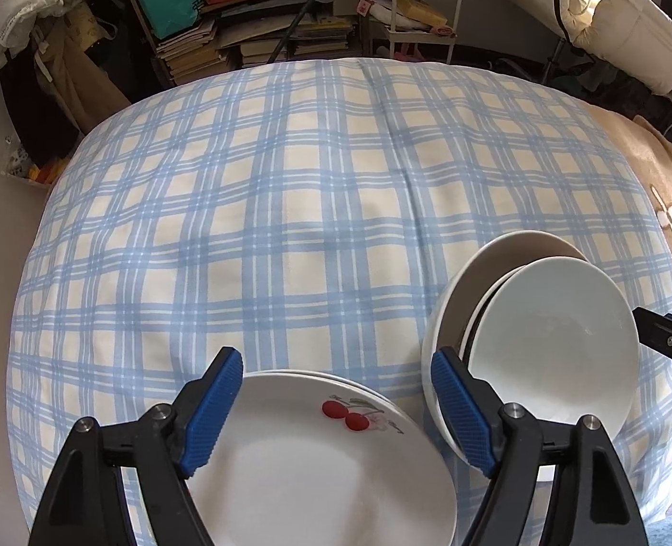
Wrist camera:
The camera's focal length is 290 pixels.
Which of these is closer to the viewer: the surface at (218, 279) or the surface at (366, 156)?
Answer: surface at (218, 279)
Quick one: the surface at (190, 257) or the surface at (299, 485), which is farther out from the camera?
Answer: surface at (190, 257)
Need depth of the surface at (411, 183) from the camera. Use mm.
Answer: 222
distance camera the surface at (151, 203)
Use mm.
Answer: 230
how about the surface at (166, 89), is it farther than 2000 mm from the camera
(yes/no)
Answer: no
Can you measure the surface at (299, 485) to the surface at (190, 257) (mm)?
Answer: 176
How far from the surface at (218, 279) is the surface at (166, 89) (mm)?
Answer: 983
